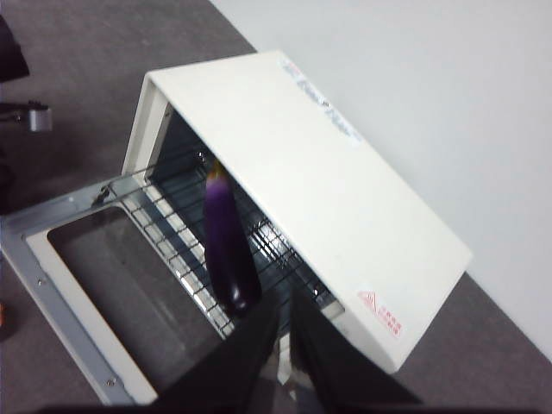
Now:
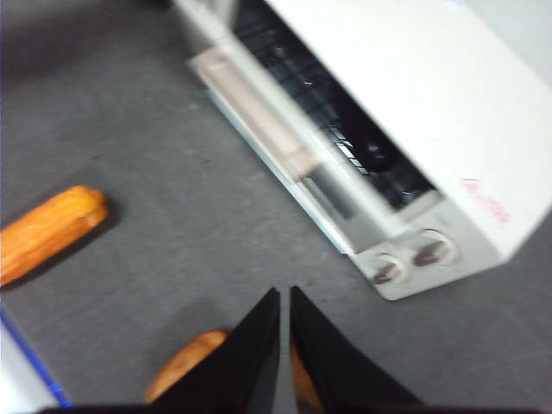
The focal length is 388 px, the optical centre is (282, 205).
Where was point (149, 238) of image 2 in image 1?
[49, 348]
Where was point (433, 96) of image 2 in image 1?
[334, 215]
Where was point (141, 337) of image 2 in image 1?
out of view
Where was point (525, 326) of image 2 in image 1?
out of view
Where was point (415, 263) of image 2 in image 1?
hidden
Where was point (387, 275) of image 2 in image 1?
hidden
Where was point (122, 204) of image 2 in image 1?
[21, 310]
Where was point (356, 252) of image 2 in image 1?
hidden
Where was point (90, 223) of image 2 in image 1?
out of view
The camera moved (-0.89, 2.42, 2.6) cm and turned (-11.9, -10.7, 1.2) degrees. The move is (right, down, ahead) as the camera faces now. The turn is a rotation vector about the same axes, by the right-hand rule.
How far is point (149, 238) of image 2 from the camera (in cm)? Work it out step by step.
In image 1: (49, 348)
Lens distortion: small
With the camera's turn undone = (49, 348) rotated by (11.9, 10.7, -1.2) degrees = (149, 257)
Parallax in y = 257 - 238 = 19 px
Pixels from centre = 257 - 205 = 52 px
Depth = (focal length * move down - pixels from centre * move ahead) / parallax = (388 * 2.42 - 52 * 2.6) / 19 = (938.96 - 135.2) / 19 = 803.76 / 19 = 42.3 cm
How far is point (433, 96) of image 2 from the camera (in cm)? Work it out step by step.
In image 1: (334, 215)
Lens distortion: small
With the camera's turn undone = (334, 215) rotated by (11.9, 10.7, -1.2) degrees = (412, 130)
Parallax in y = 130 - 96 = 34 px
Pixels from centre = 130 - 205 = -75 px
Depth = (focal length * move down - pixels from centre * move ahead) / parallax = (388 * 2.42 - (-75) * 2.6) / 34 = (938.96 - (-195)) / 34 = 1133.96 / 34 = 33.4 cm
